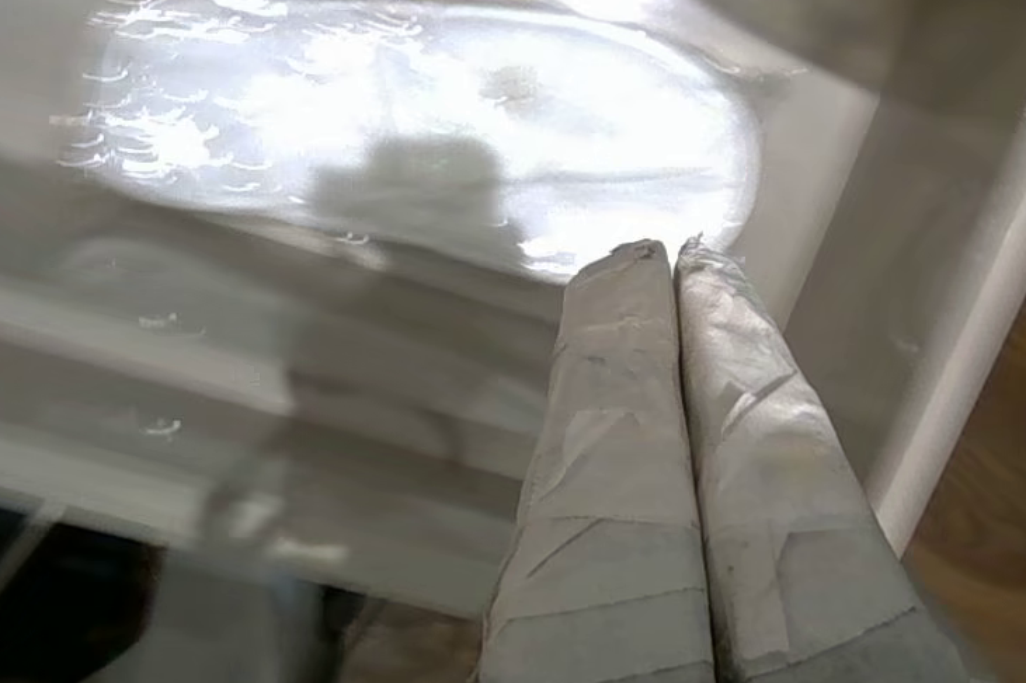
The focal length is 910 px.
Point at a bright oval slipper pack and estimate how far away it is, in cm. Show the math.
Position in the image: (421, 136)
Edge pixels: (90, 25), (755, 186)
Size in the image = sqrt((755 - 90)^2 + (186 - 25)^2) = 684 px
True size: about 27.7 cm
Depth = focal length * true size / size in the image = 910 * 27.7 / 684 = 36.9 cm
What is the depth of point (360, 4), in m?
0.367
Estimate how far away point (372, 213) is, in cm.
37.9
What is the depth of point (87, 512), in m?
0.224
